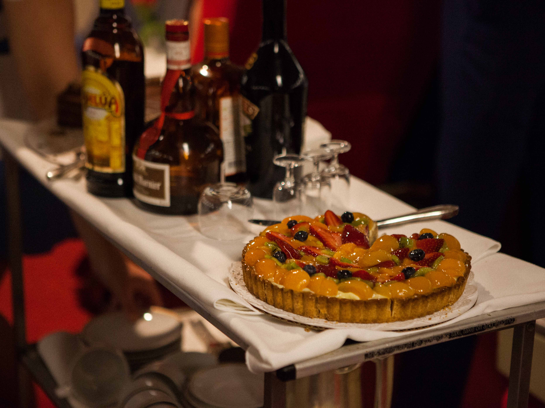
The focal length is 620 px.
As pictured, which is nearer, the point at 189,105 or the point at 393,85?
the point at 189,105

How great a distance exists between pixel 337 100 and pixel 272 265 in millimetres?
1534

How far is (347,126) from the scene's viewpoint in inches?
84.6

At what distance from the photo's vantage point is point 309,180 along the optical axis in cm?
93

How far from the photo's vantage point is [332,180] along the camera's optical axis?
1.06 m

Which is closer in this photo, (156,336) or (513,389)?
(513,389)

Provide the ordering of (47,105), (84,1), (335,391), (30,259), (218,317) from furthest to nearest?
(84,1), (30,259), (47,105), (335,391), (218,317)

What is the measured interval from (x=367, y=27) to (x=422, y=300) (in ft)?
5.26

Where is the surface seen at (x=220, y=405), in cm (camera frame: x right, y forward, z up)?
(-9, 103, -34)

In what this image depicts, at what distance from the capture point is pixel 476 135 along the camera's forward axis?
168cm

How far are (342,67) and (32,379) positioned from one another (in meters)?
1.35

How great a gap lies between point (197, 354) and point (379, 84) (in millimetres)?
1254

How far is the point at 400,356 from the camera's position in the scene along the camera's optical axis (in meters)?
1.87

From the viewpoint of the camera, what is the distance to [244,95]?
3.23 ft

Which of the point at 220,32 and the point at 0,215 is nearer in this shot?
the point at 220,32

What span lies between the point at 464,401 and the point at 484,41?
107 centimetres

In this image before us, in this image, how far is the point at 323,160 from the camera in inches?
50.3

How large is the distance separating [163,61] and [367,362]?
1604 millimetres

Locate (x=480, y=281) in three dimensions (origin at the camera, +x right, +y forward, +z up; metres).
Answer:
(0.25, 0.75, -0.09)

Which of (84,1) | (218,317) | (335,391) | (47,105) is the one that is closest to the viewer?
(218,317)

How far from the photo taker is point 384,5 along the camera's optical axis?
6.68 feet

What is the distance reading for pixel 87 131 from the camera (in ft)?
3.28

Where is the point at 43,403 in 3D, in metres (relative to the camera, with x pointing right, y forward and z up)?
(-0.63, 1.71, -0.55)
